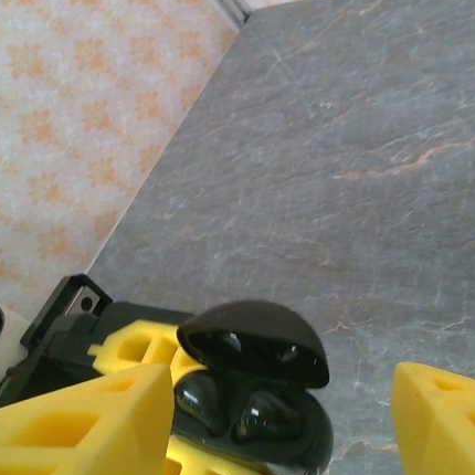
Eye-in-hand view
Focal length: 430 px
> Suppose the image is a map with north at the top. Is the lid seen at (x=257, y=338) north of the black earbud seen at (x=267, y=419)?
yes
> Reading the image from its top edge downward, does the black earbud seen at (x=267, y=419) come after the lid?
yes
